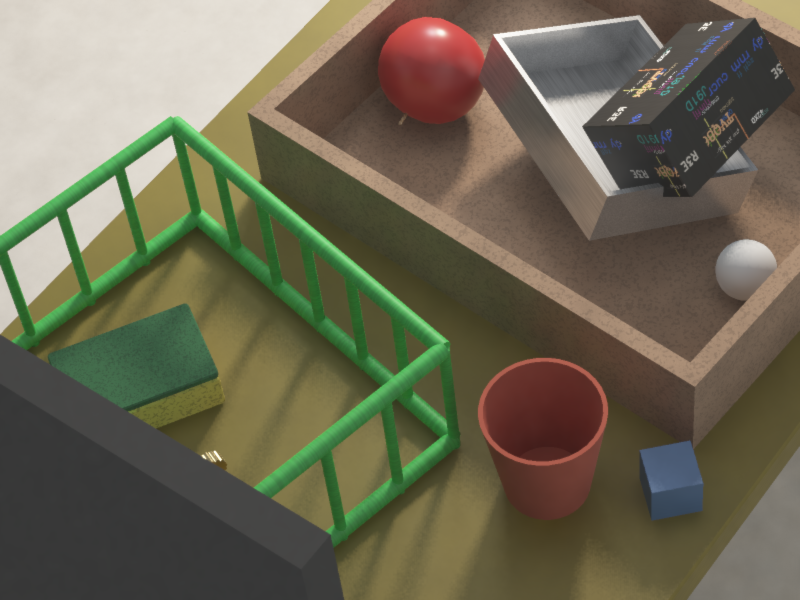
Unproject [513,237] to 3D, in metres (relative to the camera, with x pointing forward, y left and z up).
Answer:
(1.647, -0.083, 0.045)

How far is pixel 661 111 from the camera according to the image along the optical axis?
1.533 m

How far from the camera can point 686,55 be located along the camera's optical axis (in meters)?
1.589

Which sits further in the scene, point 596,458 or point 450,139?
point 450,139

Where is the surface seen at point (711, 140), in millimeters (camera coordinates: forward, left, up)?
(1559, -214, 110)

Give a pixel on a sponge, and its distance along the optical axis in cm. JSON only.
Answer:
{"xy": [148, 367], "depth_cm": 156.2}

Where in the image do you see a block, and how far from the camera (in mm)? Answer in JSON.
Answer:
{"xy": [671, 480], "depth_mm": 1475}

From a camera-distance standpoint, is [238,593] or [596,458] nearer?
[238,593]

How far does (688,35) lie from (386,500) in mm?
401

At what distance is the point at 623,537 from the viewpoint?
1.492 m

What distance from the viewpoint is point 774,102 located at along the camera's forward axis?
1.591 metres

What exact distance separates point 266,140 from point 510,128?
190mm

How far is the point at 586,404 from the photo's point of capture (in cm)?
148.4

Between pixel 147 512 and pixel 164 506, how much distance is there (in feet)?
0.072

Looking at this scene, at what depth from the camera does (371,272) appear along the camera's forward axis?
1643mm

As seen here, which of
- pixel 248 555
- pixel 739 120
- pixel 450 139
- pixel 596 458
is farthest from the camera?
pixel 450 139

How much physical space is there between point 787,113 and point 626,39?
133 mm

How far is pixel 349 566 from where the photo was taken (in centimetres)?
149.7

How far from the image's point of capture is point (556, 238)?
5.392 feet
